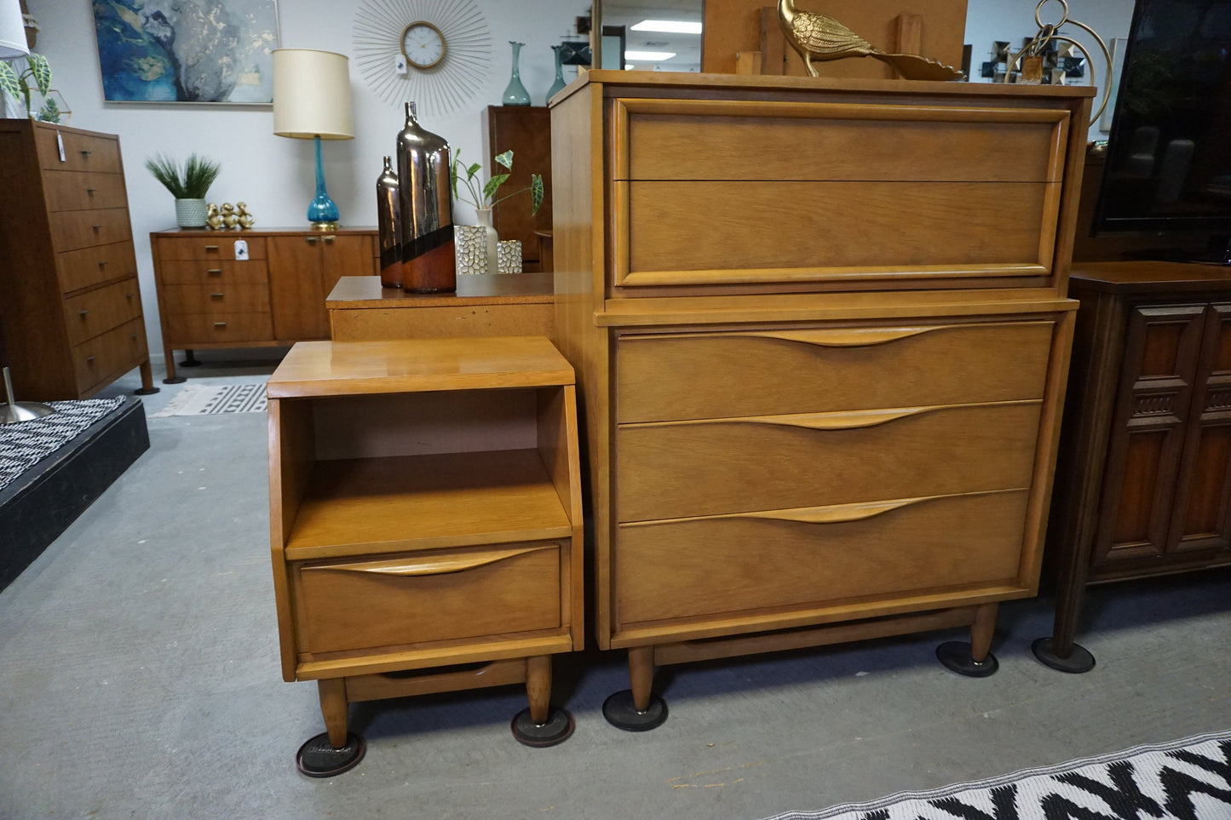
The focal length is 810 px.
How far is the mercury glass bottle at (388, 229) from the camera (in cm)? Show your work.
Edge pixels: (386, 155), (392, 287)
Physical size ≈ 27.4 cm
Size in pixels = √((392 − 386)² + (287 − 155)²) = 132 px
Depth = focal length × physical size ÷ size in pixels = 810 × 27.4 ÷ 132 = 168.1 cm
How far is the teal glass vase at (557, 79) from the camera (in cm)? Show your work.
Edge pixels: (553, 45), (546, 104)
Physical size ≈ 31.7 cm
Size in pixels = √((553 − 546)² + (104 − 45)²) = 59 px
Depth = focal length × physical size ÷ size in pixels = 810 × 31.7 ÷ 59 = 435.2 cm
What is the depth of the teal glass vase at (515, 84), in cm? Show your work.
Edge pixels: (516, 41), (516, 105)
Physical size ≈ 33.4 cm
Size in pixels = 105 − 41 = 64 px
Depth = focal length × physical size ÷ size in pixels = 810 × 33.4 ÷ 64 = 422.7 cm
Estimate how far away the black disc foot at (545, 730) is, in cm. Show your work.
Edge pixels: (510, 728), (575, 726)
Physical size ≈ 11.4 cm
Size in pixels = √((575 − 510)² + (728 − 726)²) = 65 px
Depth = focal length × physical size ÷ size in pixels = 810 × 11.4 ÷ 65 = 142.1 cm
